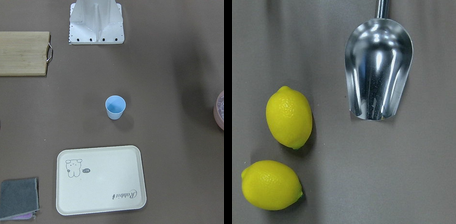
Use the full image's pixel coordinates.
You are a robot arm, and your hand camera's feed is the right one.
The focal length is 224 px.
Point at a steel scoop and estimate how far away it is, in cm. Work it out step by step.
Location: (378, 72)
Edge pixels: (344, 57), (412, 57)
Size in the image = 412 − 344 = 68 px
Actual size ≈ 9.6 cm
Distance from the camera = focal length × actual size / size in the image = 224 × 9.6 / 68 = 31.6 cm
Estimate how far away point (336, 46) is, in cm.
36.4
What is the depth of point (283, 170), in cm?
32.5
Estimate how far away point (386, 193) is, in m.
0.359
